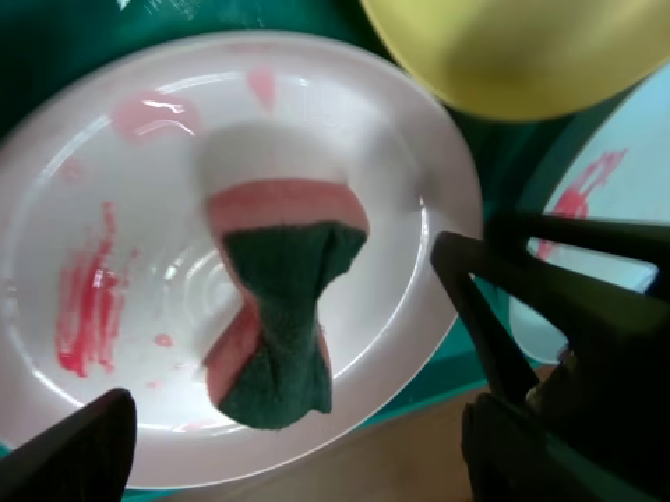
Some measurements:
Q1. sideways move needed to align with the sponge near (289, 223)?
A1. The side offset from the fingertips to the sponge near (289, 223) works out to 0.1 inches to the left.

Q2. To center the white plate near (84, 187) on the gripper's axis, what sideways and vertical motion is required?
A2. The sideways and vertical offset from the gripper's axis to the white plate near (84, 187) is 2.5 inches to the left and 1.2 inches up.

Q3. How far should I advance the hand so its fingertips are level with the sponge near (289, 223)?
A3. Along the gripper's pointing direction, the sponge near (289, 223) lies ahead of the fingertips by 2.3 inches.

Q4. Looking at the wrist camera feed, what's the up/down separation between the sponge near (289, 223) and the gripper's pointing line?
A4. On the wrist cam picture, the sponge near (289, 223) is away from where the fingers aim, vertically, by 0.7 inches up.

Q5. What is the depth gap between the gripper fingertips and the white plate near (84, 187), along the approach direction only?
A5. The remaining forward travel before the fingers are even with the white plate near (84, 187) is 2.3 inches.

